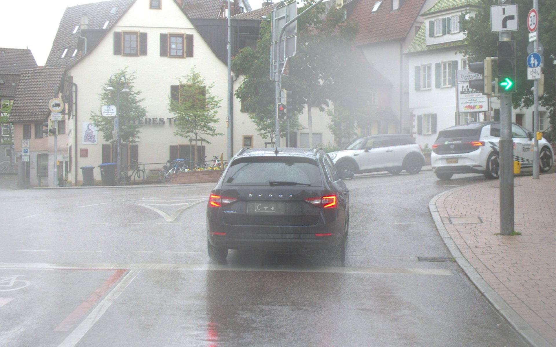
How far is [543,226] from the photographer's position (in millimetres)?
16812

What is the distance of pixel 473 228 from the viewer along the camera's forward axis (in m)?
17.0

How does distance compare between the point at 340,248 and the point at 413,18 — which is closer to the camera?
the point at 340,248

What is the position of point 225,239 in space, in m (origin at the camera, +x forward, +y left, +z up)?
(11.77, 0.60, -0.82)

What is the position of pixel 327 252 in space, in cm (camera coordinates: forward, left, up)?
(1173, -60, -97)

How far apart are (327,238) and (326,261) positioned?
0.29m

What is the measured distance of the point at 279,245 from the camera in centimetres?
1158

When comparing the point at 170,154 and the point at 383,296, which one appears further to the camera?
the point at 170,154

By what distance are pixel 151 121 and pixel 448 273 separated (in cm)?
4309

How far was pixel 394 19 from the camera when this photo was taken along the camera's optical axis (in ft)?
259

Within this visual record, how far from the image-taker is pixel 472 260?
13504 millimetres

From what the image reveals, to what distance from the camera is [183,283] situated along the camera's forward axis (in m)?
11.1

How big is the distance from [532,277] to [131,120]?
40553 millimetres

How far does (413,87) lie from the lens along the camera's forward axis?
7571 cm

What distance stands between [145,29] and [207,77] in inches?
168

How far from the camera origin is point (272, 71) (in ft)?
133

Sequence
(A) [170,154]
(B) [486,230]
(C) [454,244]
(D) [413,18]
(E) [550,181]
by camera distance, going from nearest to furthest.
(C) [454,244] < (B) [486,230] < (E) [550,181] < (A) [170,154] < (D) [413,18]

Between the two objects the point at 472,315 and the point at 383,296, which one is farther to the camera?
the point at 383,296

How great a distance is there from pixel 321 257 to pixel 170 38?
4419 centimetres

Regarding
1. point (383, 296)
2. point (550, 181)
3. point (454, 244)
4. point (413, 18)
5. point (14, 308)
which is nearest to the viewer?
point (14, 308)

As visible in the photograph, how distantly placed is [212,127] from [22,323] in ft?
144

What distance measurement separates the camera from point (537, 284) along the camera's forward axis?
1115cm

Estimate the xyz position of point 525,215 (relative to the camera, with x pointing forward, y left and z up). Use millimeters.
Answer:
(18093, -4548, -832)
